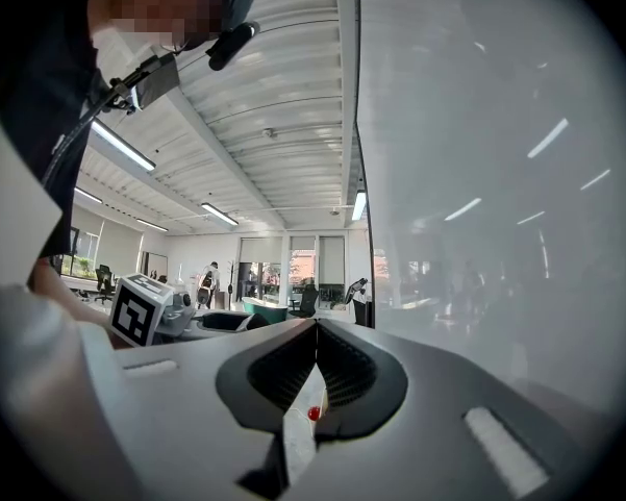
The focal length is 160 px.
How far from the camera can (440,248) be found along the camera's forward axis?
121 millimetres

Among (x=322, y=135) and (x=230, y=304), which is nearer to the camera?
(x=322, y=135)

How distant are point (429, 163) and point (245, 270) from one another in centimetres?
412.8

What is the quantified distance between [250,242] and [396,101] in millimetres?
4084

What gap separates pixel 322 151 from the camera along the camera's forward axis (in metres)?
1.773

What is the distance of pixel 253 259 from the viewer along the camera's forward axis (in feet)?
12.477

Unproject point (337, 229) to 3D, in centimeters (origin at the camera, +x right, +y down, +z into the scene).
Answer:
(60.3, -50.1, 374.7)

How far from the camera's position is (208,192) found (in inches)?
100.51

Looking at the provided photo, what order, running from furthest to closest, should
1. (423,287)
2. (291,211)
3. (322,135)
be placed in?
(291,211) → (322,135) → (423,287)

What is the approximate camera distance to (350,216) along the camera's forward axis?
126.00 inches

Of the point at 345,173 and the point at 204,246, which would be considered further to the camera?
the point at 204,246

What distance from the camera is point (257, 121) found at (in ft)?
4.389

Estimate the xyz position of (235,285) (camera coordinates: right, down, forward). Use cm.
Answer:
(-193.9, 90.4, 374.6)

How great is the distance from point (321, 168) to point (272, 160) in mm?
693

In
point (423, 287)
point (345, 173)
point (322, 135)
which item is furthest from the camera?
point (345, 173)

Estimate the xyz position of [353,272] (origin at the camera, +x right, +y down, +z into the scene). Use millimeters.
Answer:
(947, 517, 3615)

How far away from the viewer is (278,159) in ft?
6.327

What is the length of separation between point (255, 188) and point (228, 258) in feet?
7.128

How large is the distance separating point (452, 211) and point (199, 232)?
5.072 metres

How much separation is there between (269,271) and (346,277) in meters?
1.837

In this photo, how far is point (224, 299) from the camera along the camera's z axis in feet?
12.433

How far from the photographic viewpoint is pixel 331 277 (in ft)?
11.961

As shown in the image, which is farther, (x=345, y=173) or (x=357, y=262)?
(x=357, y=262)
